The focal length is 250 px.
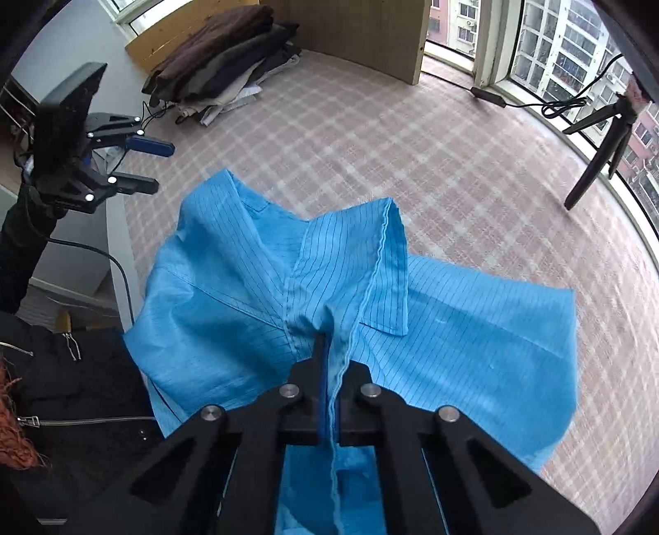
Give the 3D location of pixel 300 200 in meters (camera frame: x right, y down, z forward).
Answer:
(-0.038, -0.098, 0.327)

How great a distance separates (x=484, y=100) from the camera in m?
0.306

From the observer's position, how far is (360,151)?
1.100 feet

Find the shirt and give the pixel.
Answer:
(254, 296)

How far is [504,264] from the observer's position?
25.2cm

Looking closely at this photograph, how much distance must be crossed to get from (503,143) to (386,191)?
234 mm

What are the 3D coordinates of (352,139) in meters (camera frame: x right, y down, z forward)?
(0.035, -0.204, 0.344)

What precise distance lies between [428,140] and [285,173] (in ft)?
0.720

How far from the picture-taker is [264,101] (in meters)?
0.405

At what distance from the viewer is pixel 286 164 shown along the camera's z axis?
1.150 feet

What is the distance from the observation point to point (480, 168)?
0.293 meters

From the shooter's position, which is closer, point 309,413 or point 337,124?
point 309,413

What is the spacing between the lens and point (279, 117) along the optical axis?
0.380 meters

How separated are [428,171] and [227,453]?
1.166ft

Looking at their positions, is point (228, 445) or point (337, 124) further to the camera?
point (337, 124)

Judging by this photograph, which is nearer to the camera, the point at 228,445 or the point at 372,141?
the point at 228,445

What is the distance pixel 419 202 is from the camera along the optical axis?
0.295 m

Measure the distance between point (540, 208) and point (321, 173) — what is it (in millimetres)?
324
